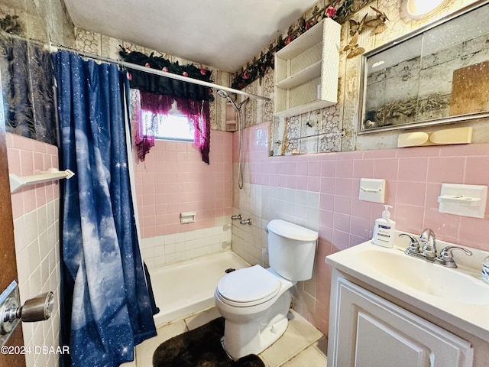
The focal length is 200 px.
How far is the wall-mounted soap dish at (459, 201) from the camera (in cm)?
82.8
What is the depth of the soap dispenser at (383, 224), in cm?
101.8
